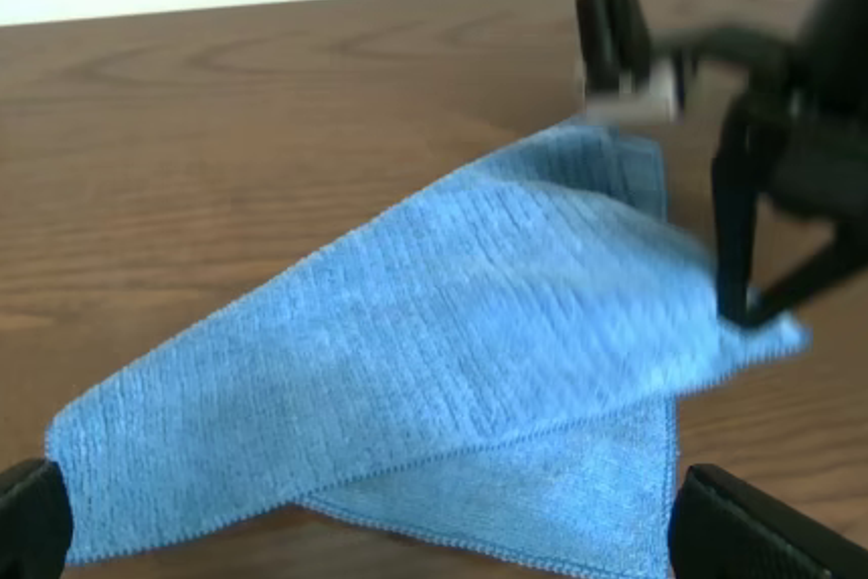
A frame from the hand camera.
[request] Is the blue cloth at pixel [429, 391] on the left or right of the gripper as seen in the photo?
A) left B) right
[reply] B
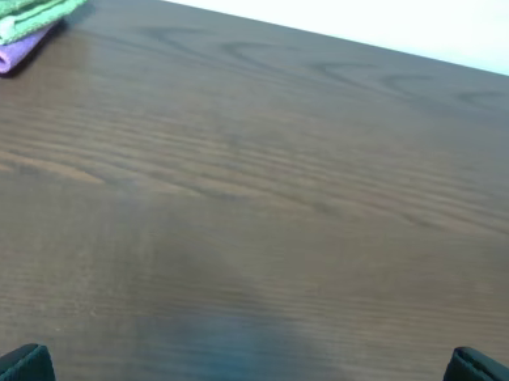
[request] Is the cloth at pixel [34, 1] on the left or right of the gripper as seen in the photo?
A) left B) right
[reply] A
